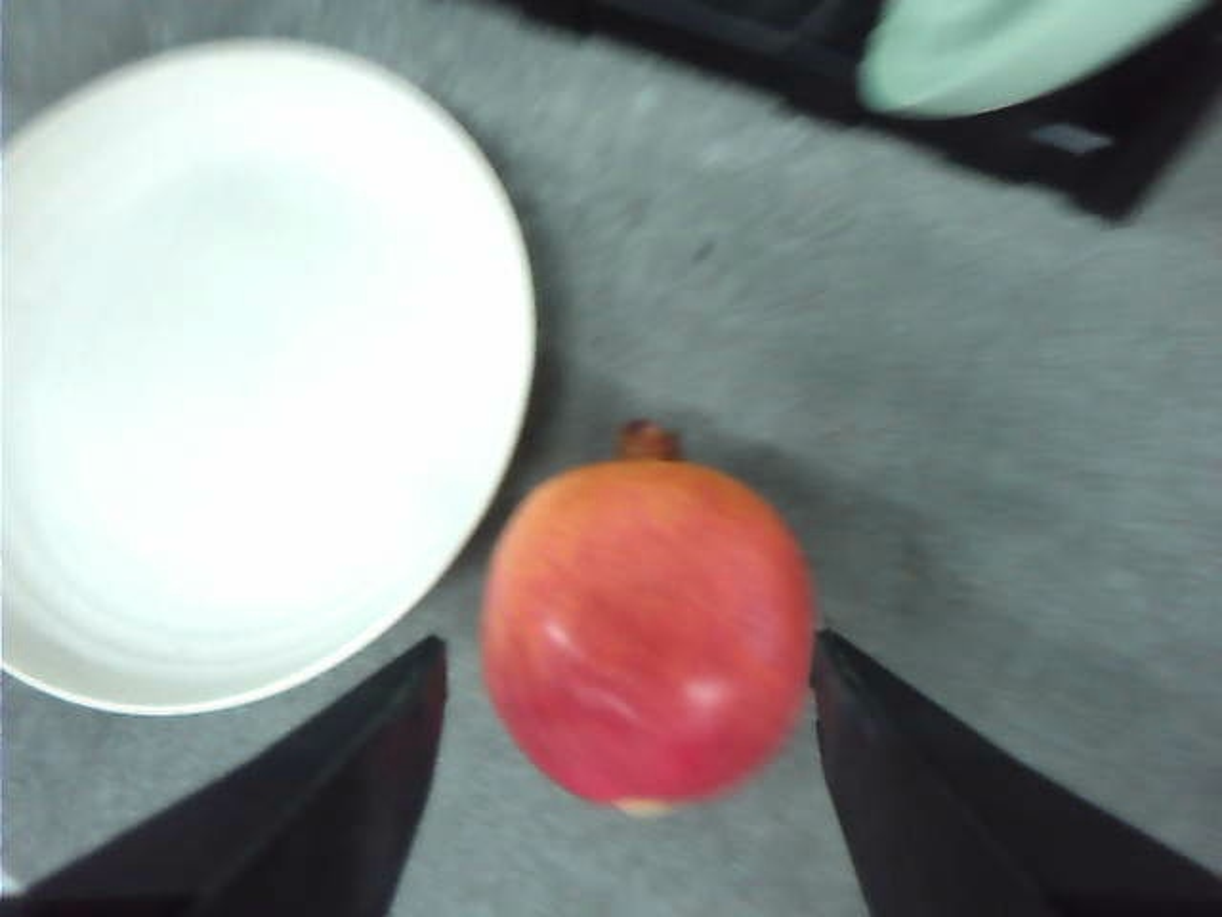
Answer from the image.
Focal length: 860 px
### How wide should I open the fingers to get around the pomegranate at (x=646, y=625)?
About 7.5 centimetres

### Estimate depth: the pomegranate at (x=646, y=625).
About 17.2 centimetres

### Quick one: depth of the white plate at (x=270, y=306)?
About 27.6 centimetres

